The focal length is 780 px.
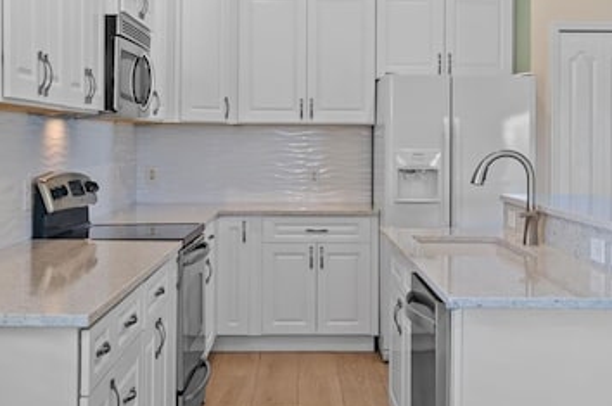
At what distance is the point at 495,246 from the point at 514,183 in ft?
4.61

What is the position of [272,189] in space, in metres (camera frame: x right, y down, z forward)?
(-0.23, -0.10, 5.37)

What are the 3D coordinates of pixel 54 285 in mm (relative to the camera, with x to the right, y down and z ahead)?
(-723, 237, 2264)

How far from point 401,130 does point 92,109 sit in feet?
6.63

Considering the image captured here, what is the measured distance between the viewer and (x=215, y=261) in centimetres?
474

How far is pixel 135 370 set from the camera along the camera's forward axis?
2.46 m

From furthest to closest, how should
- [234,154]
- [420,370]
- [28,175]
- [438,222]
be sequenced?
[234,154], [438,222], [28,175], [420,370]

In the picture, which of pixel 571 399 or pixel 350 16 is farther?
pixel 350 16

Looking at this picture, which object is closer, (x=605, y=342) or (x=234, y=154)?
(x=605, y=342)

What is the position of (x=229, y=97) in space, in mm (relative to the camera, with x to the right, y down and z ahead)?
(-495, -680, 4959)

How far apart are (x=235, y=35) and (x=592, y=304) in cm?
339

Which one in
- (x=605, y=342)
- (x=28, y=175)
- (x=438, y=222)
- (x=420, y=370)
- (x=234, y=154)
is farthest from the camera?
(x=234, y=154)

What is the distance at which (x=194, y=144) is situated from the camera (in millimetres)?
5355

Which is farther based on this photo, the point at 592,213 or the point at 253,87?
the point at 253,87

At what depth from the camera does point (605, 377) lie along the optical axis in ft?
7.12

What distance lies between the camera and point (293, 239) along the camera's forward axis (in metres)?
4.79

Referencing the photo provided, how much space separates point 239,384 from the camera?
4.27 metres

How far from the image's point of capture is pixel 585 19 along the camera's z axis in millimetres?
4723

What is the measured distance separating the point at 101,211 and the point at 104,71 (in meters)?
1.43

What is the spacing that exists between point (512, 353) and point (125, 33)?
6.90 feet

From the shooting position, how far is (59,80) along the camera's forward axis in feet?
8.73

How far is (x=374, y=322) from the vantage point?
4.81 m

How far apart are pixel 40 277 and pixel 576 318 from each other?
1583 mm
